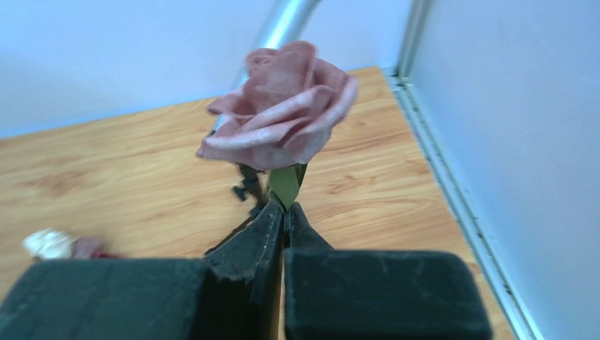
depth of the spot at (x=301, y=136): 91 millimetres
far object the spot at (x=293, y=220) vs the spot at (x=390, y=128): the spot at (x=390, y=128)
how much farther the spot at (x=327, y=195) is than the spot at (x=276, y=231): 417 millimetres
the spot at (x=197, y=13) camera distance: 514 millimetres
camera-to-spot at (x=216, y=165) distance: 566 millimetres
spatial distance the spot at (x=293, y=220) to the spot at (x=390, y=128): 513 millimetres
